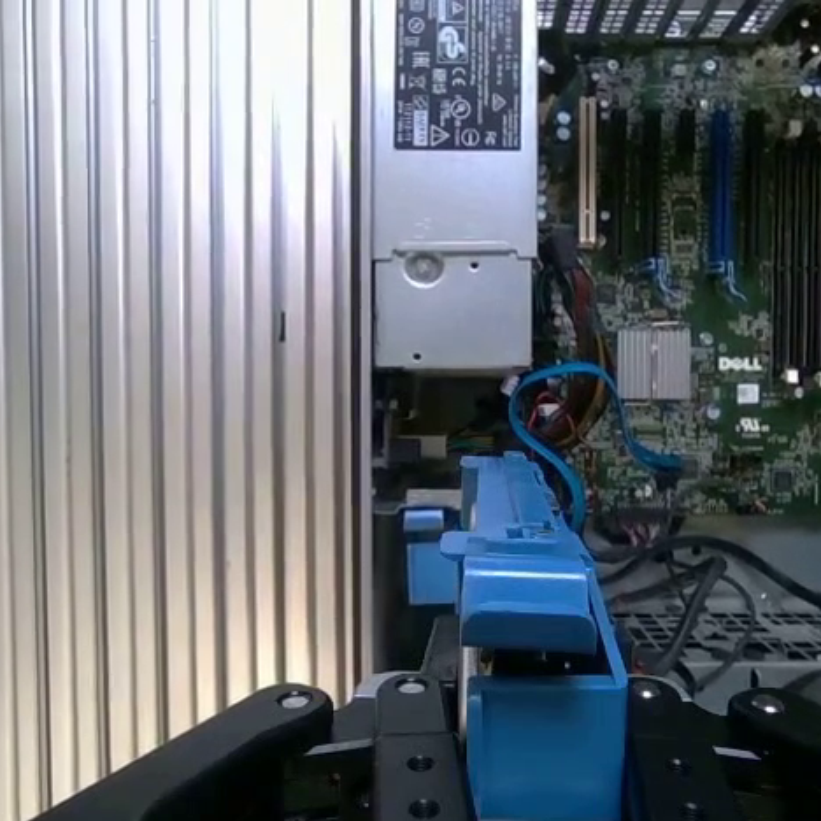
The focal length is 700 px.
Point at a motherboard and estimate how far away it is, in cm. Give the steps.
Position in the image: (790, 214)
Endpoints: (776, 44), (776, 511)
Apparent size = 511 − 44 = 467 px
True size ≈ 28.1 cm
Distance from the camera = focal length × true size / apparent size = 700 × 28.1 / 467 = 42.1 cm
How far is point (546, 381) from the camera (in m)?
0.387
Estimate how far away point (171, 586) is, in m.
0.441
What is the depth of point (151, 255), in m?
0.437
